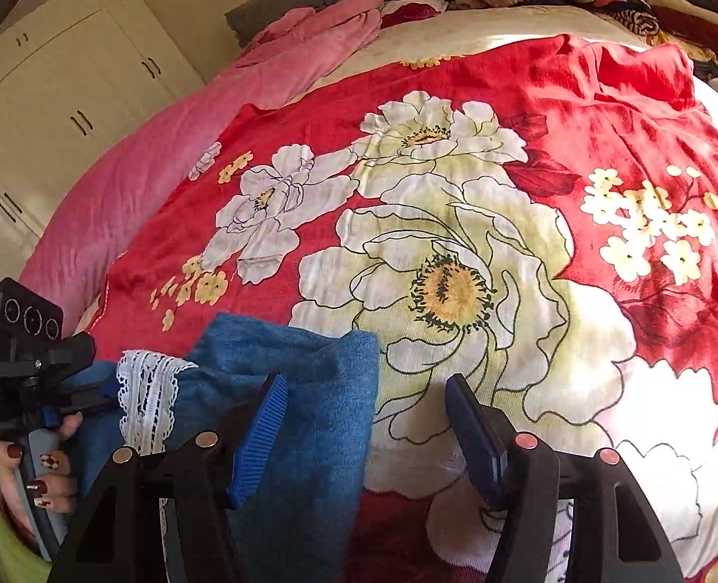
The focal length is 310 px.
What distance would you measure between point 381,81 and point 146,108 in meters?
2.543

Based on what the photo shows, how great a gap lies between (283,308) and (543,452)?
0.151 metres

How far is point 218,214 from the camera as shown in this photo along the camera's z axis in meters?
0.294

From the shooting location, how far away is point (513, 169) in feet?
0.571

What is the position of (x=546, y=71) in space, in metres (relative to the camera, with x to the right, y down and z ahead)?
(0.186, -0.225, 0.206)

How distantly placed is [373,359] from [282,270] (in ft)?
0.323

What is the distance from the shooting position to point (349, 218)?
195 mm

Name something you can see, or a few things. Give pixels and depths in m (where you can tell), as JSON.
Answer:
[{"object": "blanket", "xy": [620, 149]}, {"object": "denim", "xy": [309, 449], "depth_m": 0.100}, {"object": "pink quilt", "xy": [169, 138], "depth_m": 0.461}, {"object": "white wardrobe", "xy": [43, 98]}]

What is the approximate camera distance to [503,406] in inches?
4.00

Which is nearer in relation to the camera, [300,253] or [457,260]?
[457,260]

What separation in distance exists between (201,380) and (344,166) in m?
0.193

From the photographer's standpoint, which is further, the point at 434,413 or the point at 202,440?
the point at 434,413

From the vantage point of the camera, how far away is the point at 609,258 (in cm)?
11.6

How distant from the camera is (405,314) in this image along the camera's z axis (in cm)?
14.4

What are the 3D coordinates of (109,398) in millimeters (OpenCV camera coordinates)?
(-161, 67, 140)

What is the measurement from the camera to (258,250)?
219mm

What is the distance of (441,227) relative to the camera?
0.165 meters

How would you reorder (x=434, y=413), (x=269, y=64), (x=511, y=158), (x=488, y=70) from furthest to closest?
(x=269, y=64) > (x=488, y=70) > (x=511, y=158) > (x=434, y=413)
